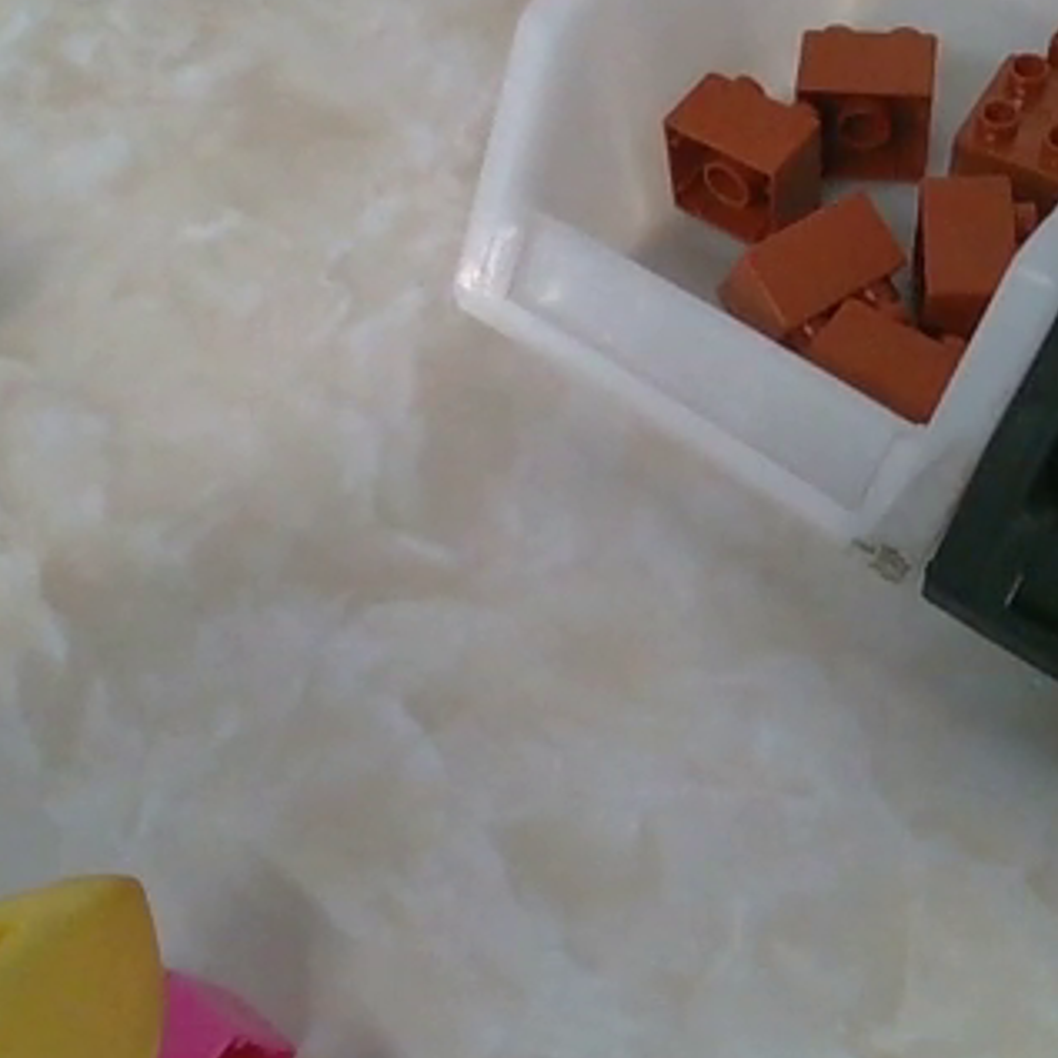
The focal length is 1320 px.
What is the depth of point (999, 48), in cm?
34.4
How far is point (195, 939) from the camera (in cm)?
25.8
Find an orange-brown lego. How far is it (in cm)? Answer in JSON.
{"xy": [745, 158], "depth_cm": 29.6}
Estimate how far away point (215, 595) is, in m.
0.296
